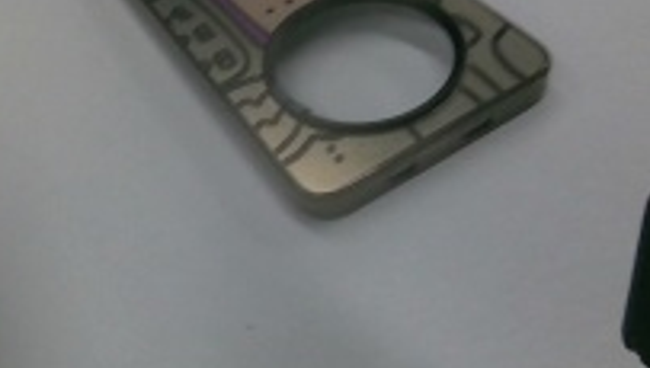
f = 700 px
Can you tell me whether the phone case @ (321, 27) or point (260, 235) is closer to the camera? Point (260, 235)
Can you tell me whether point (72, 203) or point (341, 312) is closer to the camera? Point (341, 312)
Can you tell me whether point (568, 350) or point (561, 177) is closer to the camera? Point (568, 350)
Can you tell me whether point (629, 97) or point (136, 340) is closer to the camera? Point (136, 340)
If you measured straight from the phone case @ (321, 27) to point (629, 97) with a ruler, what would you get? 9.0 centimeters
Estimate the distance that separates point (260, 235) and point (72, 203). 5.7 centimeters
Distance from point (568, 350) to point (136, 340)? 9.5 centimeters
